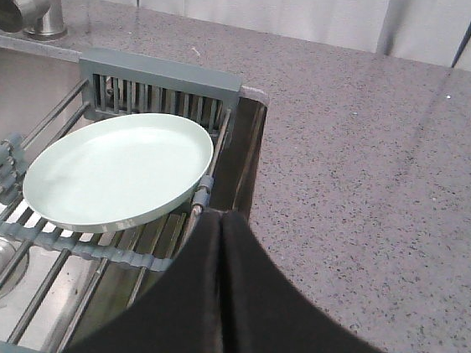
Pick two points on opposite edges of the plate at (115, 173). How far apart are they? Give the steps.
Real size ~ 17.4 cm
Opposite edges: (26, 199), (212, 146)
Size in pixels = sqrt((212 - 26)**2 + (199 - 146)**2) = 193 px
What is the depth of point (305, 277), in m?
0.28
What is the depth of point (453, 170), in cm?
39.9
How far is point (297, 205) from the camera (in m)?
0.34
